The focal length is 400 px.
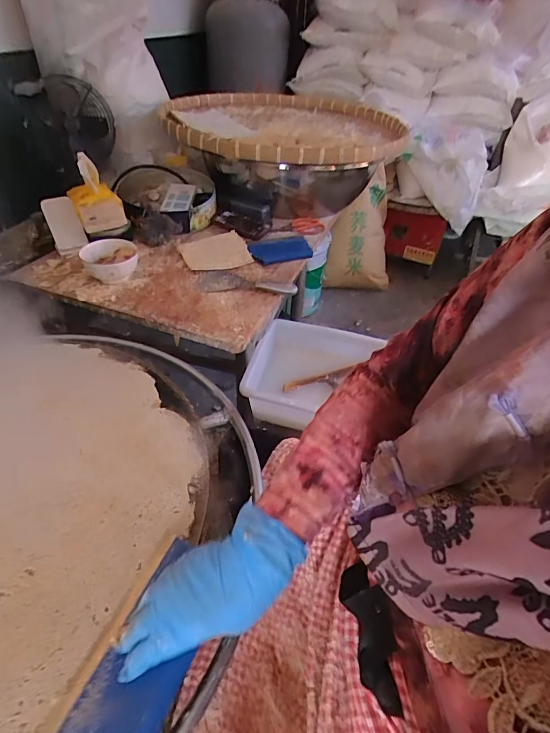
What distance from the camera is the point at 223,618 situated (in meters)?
0.315

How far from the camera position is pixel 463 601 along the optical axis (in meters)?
0.189

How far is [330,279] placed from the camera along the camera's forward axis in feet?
5.804

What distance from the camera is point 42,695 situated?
35.2 cm

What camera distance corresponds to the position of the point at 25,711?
13.56 inches

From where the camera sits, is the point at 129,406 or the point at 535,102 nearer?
the point at 129,406

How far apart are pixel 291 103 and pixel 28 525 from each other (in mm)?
1353

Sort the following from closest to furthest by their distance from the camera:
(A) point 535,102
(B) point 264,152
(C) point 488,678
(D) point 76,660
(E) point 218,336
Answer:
(C) point 488,678, (D) point 76,660, (E) point 218,336, (B) point 264,152, (A) point 535,102

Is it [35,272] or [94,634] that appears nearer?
[94,634]

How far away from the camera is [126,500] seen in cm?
48.9

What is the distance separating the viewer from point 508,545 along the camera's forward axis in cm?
16.1

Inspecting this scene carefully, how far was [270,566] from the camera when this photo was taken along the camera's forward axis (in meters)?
0.328

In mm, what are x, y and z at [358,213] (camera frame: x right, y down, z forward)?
(338, -618, 1620)

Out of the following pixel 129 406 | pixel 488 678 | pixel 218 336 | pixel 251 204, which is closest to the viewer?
pixel 488 678

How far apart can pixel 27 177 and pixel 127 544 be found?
3.941 feet

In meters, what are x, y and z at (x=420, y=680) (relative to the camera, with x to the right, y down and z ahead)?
(0.100, 0.214, 0.275)

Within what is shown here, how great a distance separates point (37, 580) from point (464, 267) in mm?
2141

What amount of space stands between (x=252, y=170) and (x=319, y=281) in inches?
25.97

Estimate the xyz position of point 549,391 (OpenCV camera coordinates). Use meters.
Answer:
(0.128, 0.012, 0.188)

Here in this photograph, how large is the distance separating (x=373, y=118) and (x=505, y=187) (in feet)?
2.375

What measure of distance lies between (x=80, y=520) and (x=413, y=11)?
1.905 metres

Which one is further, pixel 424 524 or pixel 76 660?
pixel 76 660

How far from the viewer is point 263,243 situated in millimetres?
1038
